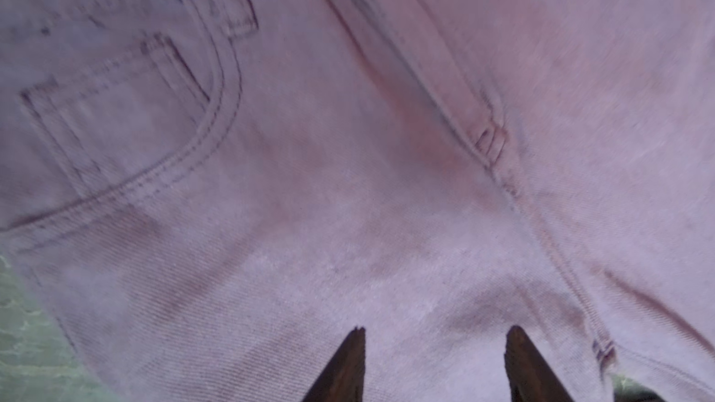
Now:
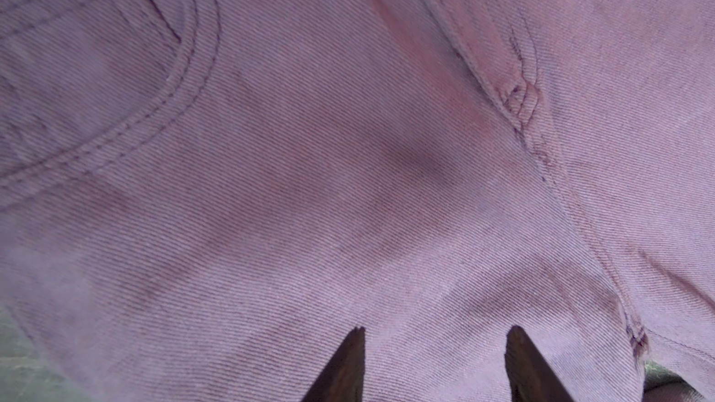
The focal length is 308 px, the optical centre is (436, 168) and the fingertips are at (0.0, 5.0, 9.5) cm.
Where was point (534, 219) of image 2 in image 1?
[505, 243]
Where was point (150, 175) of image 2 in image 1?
[179, 207]
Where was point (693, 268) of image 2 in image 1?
[661, 287]
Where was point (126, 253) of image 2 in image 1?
[158, 272]
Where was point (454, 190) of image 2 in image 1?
[433, 219]
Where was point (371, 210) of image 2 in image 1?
[362, 236]
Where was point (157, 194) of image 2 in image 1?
[184, 222]
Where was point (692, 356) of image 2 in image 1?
[661, 370]
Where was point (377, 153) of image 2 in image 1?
[367, 188]
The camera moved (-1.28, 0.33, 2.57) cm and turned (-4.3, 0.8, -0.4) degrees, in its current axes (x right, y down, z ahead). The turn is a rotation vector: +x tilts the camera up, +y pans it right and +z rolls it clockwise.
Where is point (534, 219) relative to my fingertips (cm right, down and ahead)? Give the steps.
Match in image 1: (505, 243)
Lens distortion: small
Corrected for the turn = (505, 243) rotated by (4.3, -0.8, 0.4) degrees = (499, 219)
Parallax in x = 499 - 534 = -35 px
Pixels from centre = 499 - 436 = 63 px
Depth = (focal length × move right - pixels from centre × move ahead) / parallax = (308 × (-1.28) - 63 × 2.57) / (-35) = (-394.24 - 161.91) / (-35) = -556.15 / (-35) = 15.9 cm
Right of the camera ≈ 5.1 cm
Down from the camera ≈ 2.4 cm
Offset = (right, down, depth) - fingertips = (5.1, 2.4, 15.9) - (0.0, 5.0, 9.5) = (5.1, -2.6, 6.4) cm
Between the fingers? no
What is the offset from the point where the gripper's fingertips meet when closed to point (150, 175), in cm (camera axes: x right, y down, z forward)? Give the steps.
Match in image 1: (179, 207)
Lens distortion: small
Corrected for the turn = (179, 207) rotated by (4.3, -0.8, 0.4) degrees = (173, 182)
Parallax in x = 173 - 150 = 23 px
Pixels from centre = 173 - 436 = -263 px
Depth = (focal length × move right - pixels from centre × move ahead) / parallax = (308 × (-1.28) - (-263) × 2.57) / 23 = (-394.24 - (-675.91)) / 23 = 281.67 / 23 = 12.2 cm
Right of the camera = (x - centre x) × depth / focal length = (150 - 436) × 12.2 / 308 = -11.3 cm
Down from the camera = (y - centre y) × depth / focal length = (175 - 168) × 12.2 / 308 = 0.3 cm
Offset = (right, down, depth) - fingertips = (-11.3, 0.3, 12.2) - (0.0, 5.0, 9.5) = (-11.3, -4.7, 2.7) cm
Between the fingers? no
